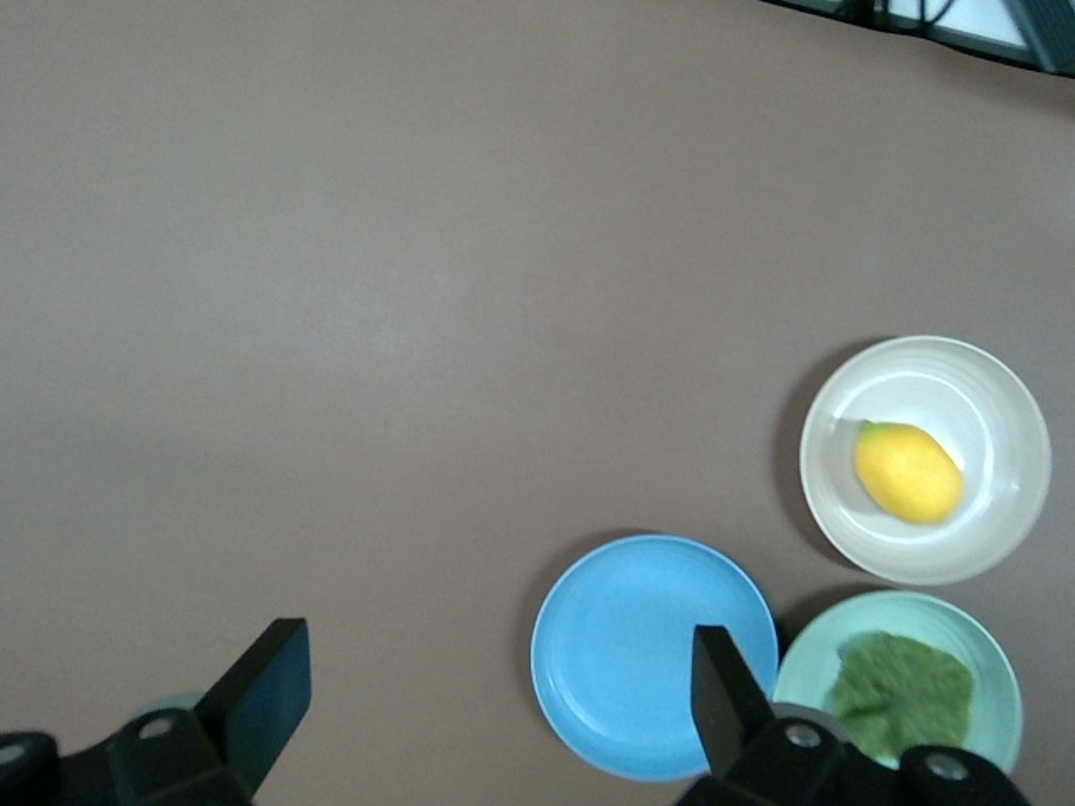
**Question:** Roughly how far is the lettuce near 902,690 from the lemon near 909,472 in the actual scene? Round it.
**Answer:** Straight line: 7 in.

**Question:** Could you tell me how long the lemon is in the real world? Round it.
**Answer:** Maybe 4 in.

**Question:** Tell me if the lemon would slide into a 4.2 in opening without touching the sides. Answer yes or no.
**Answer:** yes

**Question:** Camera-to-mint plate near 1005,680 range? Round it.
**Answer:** Around 21 in.

